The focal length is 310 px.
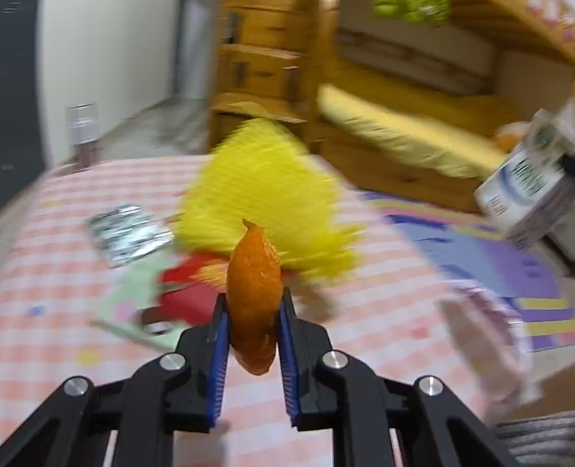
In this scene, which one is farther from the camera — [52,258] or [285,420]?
[52,258]

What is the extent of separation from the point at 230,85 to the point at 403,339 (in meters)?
1.626

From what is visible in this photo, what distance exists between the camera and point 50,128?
0.956 m

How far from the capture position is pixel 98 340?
18.0 cm

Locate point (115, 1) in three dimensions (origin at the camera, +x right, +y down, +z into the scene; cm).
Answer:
(-83.6, -119.7, 108.9)

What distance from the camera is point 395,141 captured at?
133.4cm

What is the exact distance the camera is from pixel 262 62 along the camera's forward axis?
1.482m

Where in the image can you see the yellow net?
(268,195)

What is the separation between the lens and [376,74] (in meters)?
2.260

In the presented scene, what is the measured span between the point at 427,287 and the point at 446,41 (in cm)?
298.9

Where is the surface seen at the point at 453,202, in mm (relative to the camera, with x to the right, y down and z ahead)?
(907, -163, 1527)

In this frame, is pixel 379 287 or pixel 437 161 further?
pixel 437 161

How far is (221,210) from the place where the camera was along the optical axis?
0.276 m

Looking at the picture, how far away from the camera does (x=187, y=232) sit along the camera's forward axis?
0.263m

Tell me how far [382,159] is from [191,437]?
4.728ft

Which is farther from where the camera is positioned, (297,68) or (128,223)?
(297,68)

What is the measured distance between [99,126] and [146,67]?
63.9 centimetres

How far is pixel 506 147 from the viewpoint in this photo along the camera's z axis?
1.764 metres
